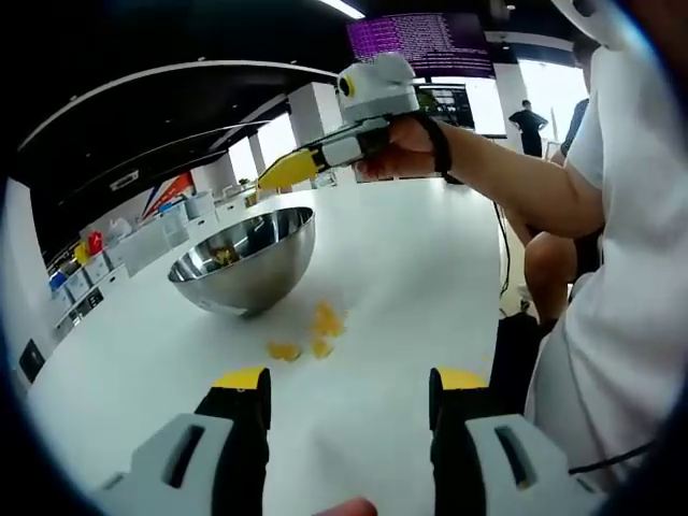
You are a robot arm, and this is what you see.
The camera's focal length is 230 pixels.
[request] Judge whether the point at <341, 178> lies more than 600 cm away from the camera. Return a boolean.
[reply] false
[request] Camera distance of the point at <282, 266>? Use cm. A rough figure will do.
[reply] approximately 20 cm
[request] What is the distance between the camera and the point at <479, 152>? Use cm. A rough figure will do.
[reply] approximately 22 cm
